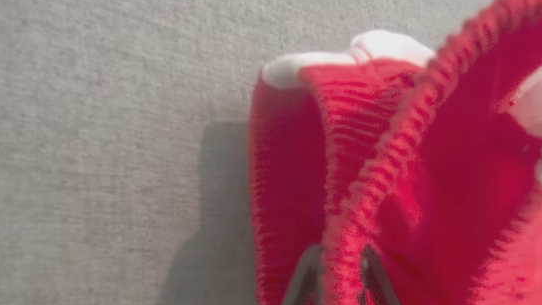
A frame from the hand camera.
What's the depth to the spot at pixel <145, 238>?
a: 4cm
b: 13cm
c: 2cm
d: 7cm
b

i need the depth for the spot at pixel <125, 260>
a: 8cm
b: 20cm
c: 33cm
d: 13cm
d

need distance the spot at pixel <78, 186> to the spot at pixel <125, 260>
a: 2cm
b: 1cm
a

